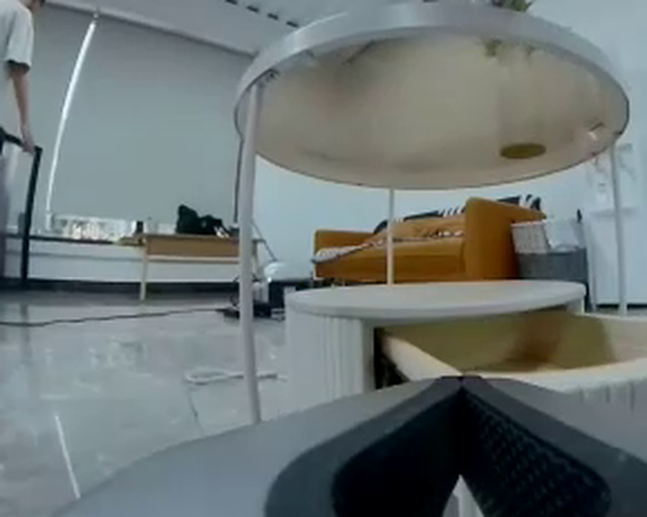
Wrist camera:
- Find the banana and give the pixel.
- No banana visible
